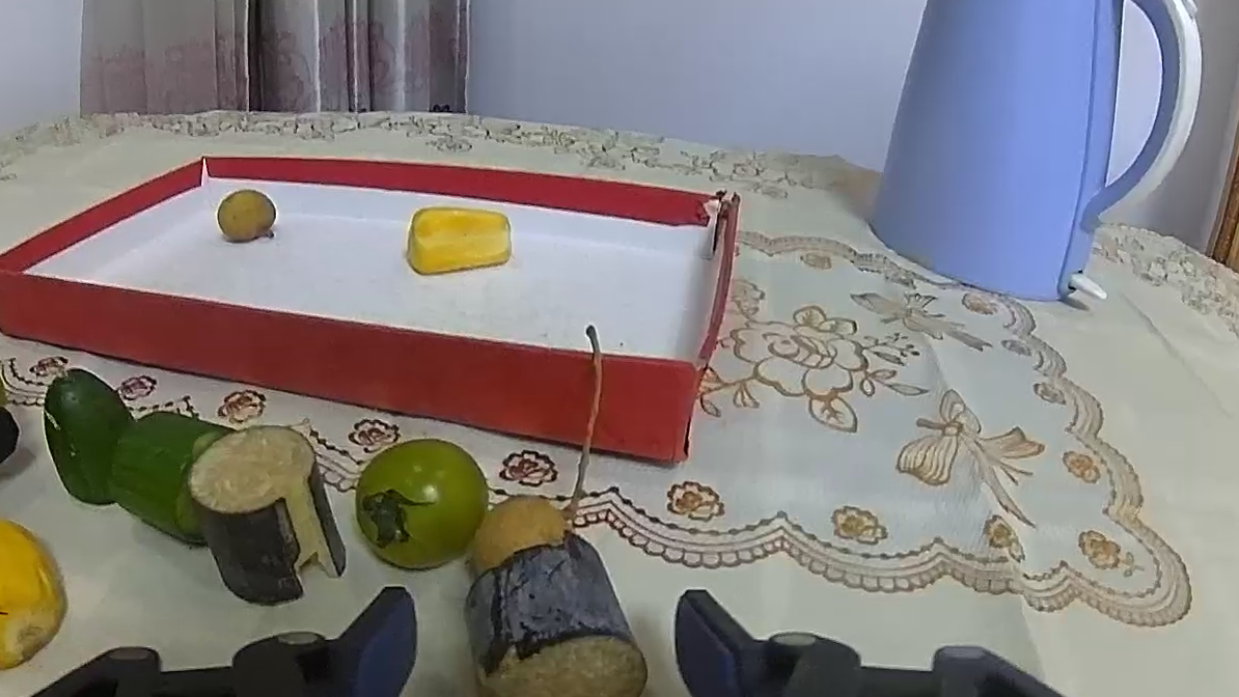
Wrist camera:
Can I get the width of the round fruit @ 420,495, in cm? My estimate is 3.3 cm.
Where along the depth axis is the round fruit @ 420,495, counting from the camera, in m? The round fruit @ 420,495 sits about 0.187 m away.
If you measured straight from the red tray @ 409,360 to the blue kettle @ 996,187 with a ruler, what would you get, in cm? Best guess: 36.5 cm.
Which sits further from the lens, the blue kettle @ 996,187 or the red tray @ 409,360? The blue kettle sits farther back.
